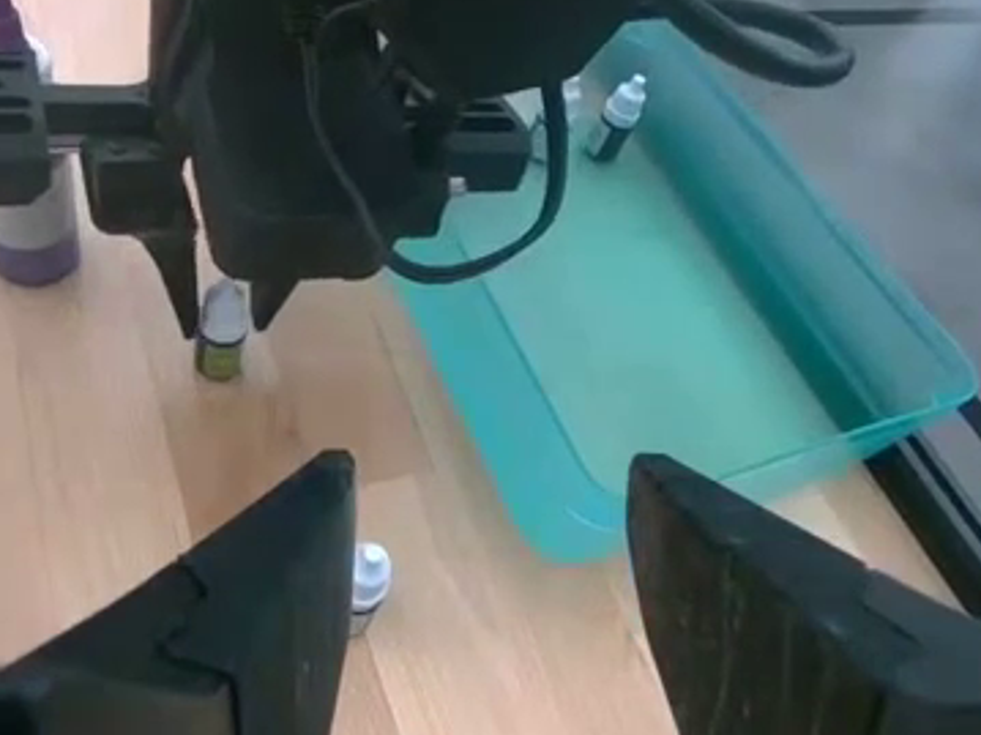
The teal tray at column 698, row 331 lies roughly 33.6 centimeters from the fingertips.
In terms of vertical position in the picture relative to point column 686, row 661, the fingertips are further up.
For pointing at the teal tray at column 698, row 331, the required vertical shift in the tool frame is down.
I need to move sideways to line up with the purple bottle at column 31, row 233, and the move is 15.0 centimeters left.
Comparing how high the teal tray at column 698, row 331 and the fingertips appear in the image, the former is higher.
